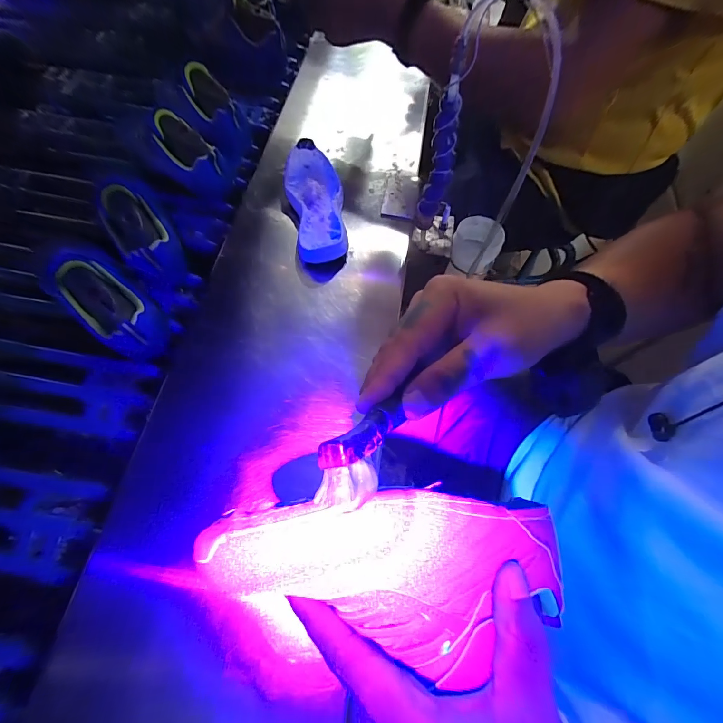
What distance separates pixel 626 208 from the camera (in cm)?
66.2

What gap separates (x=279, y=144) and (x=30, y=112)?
465 millimetres

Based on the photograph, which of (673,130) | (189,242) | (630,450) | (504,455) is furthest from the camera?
(673,130)

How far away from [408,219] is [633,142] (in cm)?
38.3

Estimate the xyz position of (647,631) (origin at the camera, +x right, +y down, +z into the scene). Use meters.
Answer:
(0.159, 0.152, 0.200)

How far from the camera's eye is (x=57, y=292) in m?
0.37

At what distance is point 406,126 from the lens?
0.86 m

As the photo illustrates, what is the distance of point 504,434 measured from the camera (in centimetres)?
41.8

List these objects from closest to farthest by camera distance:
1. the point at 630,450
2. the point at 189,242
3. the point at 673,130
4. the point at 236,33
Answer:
1. the point at 630,450
2. the point at 189,242
3. the point at 673,130
4. the point at 236,33

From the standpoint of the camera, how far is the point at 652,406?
0.972 feet

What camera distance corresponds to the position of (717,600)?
181mm

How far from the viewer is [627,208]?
2.167ft

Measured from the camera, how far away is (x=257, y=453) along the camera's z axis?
34.7cm

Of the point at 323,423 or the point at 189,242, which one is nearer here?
the point at 323,423

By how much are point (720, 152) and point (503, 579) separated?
2.595ft

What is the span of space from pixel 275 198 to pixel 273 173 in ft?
0.19

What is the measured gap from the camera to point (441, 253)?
0.55 metres

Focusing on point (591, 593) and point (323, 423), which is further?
point (323, 423)

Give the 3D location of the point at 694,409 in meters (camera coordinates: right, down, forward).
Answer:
(0.227, 0.034, 0.254)

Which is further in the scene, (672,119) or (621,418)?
(672,119)

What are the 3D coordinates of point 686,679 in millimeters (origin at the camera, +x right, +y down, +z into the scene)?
(158, 156, 176)

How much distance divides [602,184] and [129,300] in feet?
2.45

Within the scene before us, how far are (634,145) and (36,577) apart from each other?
3.084 ft
